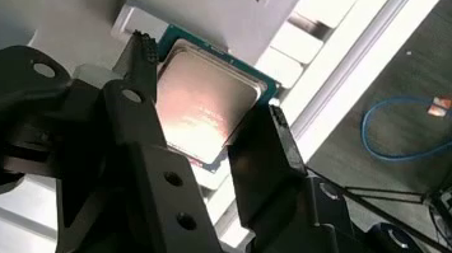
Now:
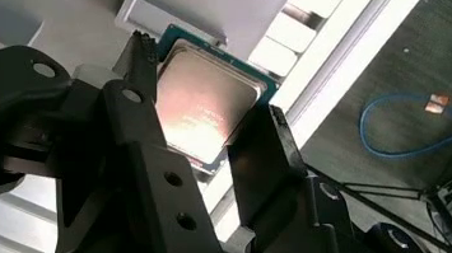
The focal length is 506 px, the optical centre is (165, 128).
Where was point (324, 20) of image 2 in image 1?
[331, 30]
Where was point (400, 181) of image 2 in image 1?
[402, 185]
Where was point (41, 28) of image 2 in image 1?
[34, 38]
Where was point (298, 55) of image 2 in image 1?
[304, 66]
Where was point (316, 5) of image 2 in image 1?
[323, 15]
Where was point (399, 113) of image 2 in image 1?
[401, 116]
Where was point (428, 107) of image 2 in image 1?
[431, 110]
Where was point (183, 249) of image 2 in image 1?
on the gripper
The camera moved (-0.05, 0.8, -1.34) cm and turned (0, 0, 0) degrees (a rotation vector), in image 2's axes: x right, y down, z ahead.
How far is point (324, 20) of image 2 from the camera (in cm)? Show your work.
Match in image 1: (331, 30)
Lens distortion: small
With the camera's turn undone = (331, 30) rotated by (0, 0, 0) degrees = (331, 30)
Parallax in y = 30 − 20 = 10 px
Pixels from centre = 30 − 128 = -98 px
Depth = (focal length × move down − pixels from centre × move ahead) / parallax = (506 × 0.8 − (-98) × (-1.34)) / 10 = (404.8 − 131.32) / 10 = 273.48 / 10 = 27.3 cm
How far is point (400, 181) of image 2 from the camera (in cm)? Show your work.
Match in image 1: (402, 185)
Lens distortion: small
With the camera's turn undone = (402, 185) rotated by (0, 0, 0) degrees = (402, 185)
Parallax in y = 185 − 181 = 4 px, too small to triangulate
Depth ≈ 137.4 cm
